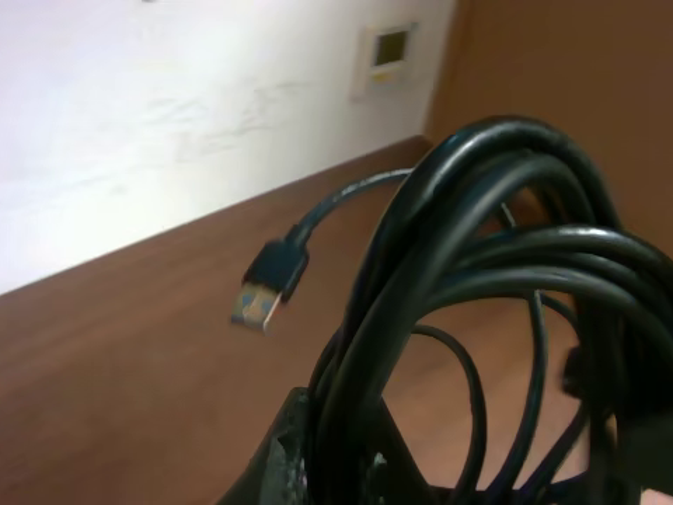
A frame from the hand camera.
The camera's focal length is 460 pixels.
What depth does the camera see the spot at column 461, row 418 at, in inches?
Roughly 21.0 inches from the viewpoint.
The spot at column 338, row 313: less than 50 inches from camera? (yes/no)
Yes.
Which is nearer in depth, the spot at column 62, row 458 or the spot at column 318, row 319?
That's the spot at column 62, row 458.
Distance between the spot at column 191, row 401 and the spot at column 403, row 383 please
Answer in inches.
Estimated: 9.8 inches.
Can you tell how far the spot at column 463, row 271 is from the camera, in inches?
Estimated at 3.4 inches.
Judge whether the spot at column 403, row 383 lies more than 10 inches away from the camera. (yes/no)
Yes.
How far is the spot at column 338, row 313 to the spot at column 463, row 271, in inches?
About 21.6 inches.
